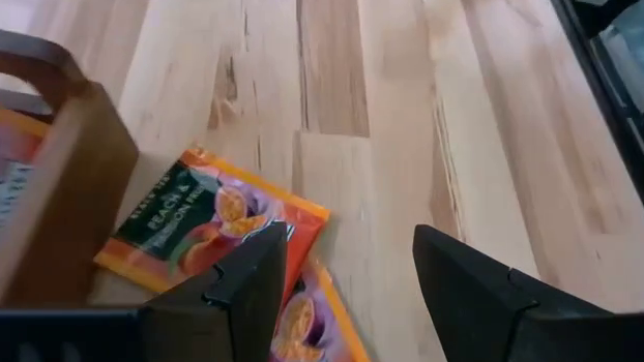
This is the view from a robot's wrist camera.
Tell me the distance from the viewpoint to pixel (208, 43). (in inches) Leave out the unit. 7.8
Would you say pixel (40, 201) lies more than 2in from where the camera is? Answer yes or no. Yes.
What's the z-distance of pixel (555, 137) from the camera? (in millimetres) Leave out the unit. 222
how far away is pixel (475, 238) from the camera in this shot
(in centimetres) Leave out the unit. 17.7
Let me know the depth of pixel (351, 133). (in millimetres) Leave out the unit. 190
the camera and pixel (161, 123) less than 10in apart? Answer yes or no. Yes.
